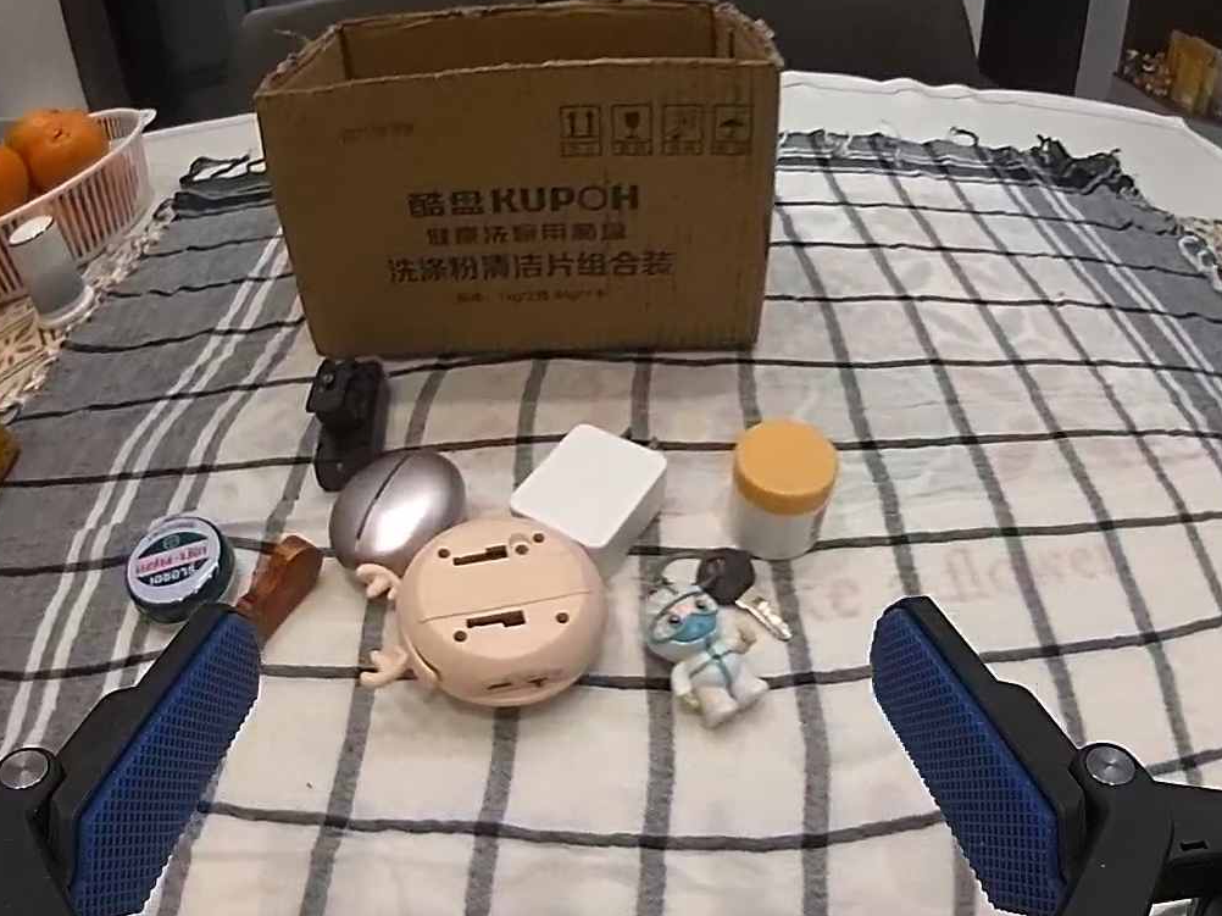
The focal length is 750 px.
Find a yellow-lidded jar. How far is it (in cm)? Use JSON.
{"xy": [783, 486], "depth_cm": 25.8}
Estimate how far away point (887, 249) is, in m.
0.449
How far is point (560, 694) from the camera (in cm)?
24.2
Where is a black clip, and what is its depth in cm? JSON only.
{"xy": [350, 425], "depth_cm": 32.3}
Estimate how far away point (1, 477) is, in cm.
33.0
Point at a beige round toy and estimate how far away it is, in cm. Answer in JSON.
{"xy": [503, 614], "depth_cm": 23.1}
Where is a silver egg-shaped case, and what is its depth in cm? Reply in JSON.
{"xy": [395, 510], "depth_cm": 27.3}
